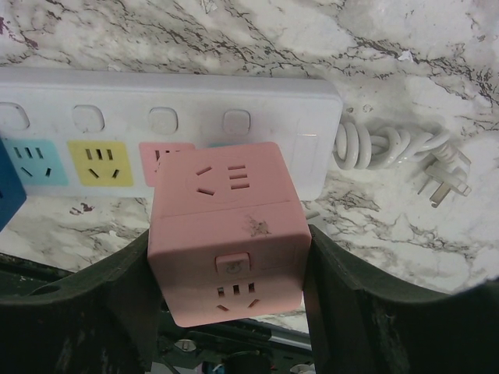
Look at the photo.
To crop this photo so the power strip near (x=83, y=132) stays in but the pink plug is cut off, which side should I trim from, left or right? right
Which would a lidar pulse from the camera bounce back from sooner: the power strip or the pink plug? the pink plug
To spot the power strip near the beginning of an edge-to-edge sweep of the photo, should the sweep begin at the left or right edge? left
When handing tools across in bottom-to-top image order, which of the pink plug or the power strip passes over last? the power strip
